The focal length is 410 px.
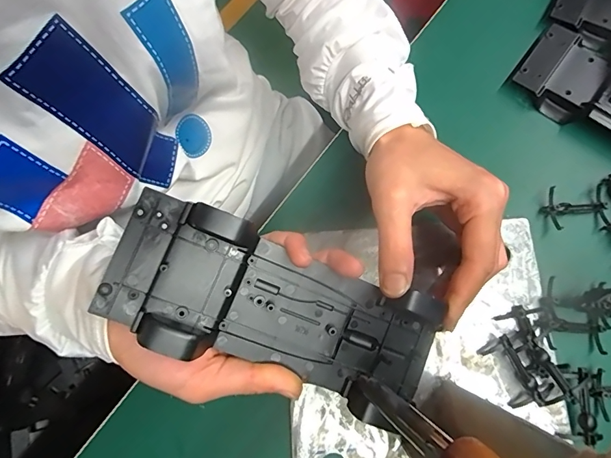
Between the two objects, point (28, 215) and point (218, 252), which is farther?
point (28, 215)

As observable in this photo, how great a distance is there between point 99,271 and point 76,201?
0.219 ft

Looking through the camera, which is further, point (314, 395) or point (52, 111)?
point (314, 395)

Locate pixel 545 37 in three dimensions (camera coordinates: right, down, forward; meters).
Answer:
(0.216, -0.172, 0.350)

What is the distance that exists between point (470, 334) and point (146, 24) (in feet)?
0.976

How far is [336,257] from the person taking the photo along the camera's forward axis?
236 mm

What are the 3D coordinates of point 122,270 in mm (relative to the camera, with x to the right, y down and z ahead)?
(-96, 22, 220)

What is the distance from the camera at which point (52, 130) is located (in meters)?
0.241

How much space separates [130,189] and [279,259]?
5.24 inches

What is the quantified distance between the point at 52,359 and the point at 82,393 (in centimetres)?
8.8

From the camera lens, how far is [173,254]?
223 millimetres

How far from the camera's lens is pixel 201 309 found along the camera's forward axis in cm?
22.7

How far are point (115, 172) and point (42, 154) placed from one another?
4.6 centimetres

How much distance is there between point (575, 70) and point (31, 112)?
41.0cm

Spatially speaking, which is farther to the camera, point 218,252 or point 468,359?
point 468,359

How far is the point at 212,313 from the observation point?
22.9cm

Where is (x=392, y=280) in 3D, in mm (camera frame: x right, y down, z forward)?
(51, 30, 236)

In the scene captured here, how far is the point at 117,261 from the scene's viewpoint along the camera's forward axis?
220mm

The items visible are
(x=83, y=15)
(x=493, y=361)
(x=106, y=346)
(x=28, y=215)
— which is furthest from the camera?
(x=493, y=361)

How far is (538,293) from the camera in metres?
0.305

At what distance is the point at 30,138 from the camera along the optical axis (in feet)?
0.771

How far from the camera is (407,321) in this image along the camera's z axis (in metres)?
0.255

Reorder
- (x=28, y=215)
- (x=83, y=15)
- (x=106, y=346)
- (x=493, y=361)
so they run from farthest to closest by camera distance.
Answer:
1. (x=493, y=361)
2. (x=28, y=215)
3. (x=106, y=346)
4. (x=83, y=15)
